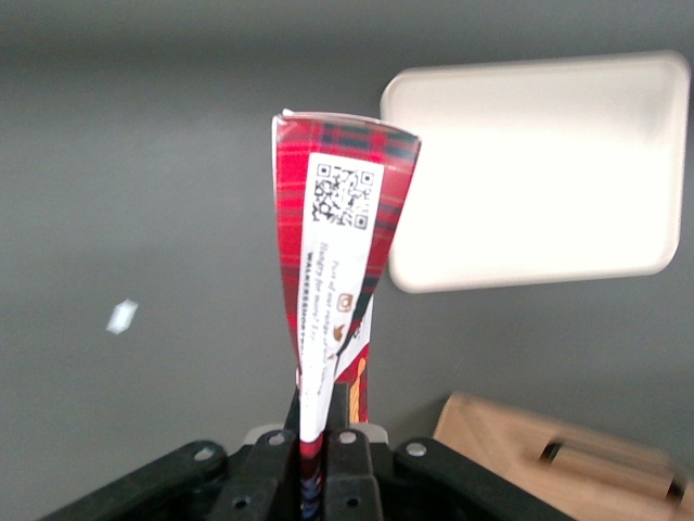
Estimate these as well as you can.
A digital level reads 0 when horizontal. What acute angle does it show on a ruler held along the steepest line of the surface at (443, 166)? About 0 degrees.
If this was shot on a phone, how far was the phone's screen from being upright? About 80 degrees.
